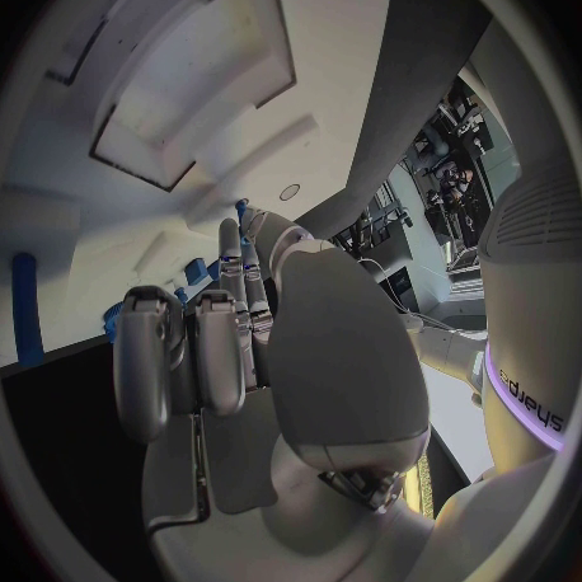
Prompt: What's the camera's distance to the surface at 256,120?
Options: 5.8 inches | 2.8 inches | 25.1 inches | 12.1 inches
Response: 2.8 inches

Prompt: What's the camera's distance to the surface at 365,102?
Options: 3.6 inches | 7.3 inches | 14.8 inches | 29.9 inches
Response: 3.6 inches

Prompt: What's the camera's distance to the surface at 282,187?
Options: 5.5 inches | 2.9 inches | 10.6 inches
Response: 5.5 inches

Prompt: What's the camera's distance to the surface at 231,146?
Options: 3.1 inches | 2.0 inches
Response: 3.1 inches

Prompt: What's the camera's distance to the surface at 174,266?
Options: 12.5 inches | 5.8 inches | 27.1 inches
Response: 5.8 inches

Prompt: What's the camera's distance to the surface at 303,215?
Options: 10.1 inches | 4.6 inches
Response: 10.1 inches

